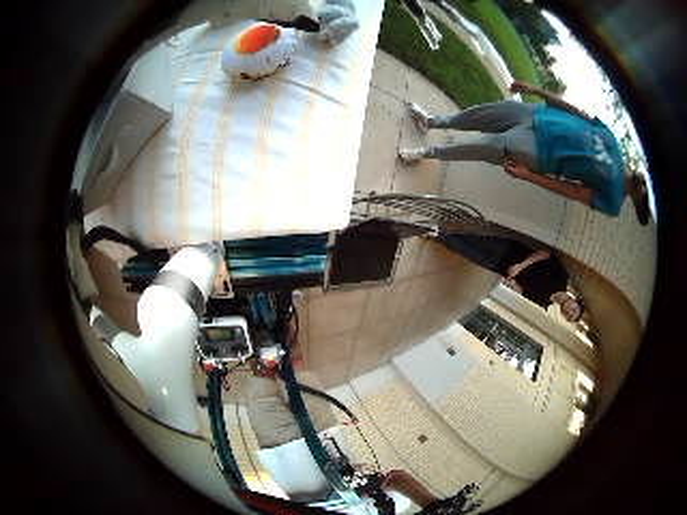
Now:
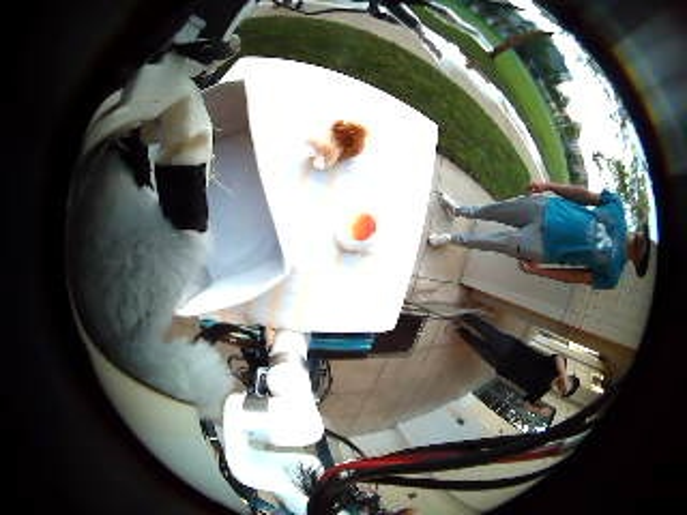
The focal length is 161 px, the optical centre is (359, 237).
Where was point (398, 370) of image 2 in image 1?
[382, 302]
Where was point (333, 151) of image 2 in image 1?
out of view
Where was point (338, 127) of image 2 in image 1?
out of view
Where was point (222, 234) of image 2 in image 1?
out of view
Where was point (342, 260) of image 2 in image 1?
[236, 105]
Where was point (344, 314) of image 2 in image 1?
[251, 198]
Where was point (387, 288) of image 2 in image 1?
[322, 148]
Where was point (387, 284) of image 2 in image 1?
[321, 141]
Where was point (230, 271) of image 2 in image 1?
out of view
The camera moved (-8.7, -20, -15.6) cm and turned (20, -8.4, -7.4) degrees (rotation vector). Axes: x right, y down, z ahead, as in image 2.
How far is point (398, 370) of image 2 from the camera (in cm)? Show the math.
Match in image 1: (382, 302)
Lens distortion: too large to triangulate
Estimated depth ≈ 143.9 cm
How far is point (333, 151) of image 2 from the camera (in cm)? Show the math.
Match in image 1: out of view, so can't triangulate
Estimated depth ≈ 30.9 cm
